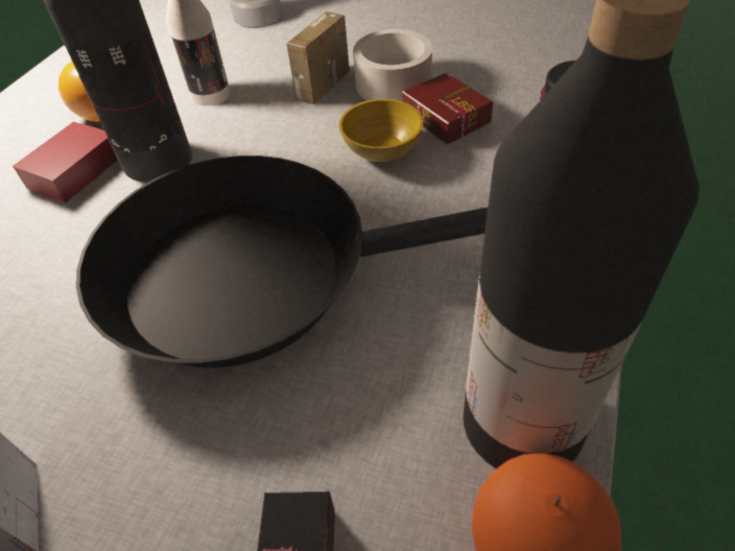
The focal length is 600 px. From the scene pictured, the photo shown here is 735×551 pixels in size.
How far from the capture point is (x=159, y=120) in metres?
0.60

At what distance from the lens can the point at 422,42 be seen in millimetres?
713

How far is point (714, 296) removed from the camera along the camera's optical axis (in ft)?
5.00

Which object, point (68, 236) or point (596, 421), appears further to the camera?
point (68, 236)

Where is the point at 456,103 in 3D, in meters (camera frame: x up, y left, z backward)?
(0.190, -0.099, -0.657)

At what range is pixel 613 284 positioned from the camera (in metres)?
0.25

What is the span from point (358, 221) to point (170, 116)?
0.795 feet

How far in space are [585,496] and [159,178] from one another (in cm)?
45.7

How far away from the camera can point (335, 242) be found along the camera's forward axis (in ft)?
1.81

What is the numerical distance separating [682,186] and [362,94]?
539mm

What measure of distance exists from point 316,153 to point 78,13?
10.09 inches

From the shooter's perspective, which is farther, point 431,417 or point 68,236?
point 68,236

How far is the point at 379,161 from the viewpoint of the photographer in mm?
627

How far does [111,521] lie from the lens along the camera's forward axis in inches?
16.12

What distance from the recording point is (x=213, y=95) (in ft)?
2.38

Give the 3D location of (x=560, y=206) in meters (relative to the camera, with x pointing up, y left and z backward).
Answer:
(0.028, -0.077, -0.235)

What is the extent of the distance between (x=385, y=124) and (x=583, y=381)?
1.414ft

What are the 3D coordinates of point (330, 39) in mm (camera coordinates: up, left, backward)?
(279, 44, -703)

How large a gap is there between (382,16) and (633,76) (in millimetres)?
726

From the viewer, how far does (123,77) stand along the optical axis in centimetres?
55.4
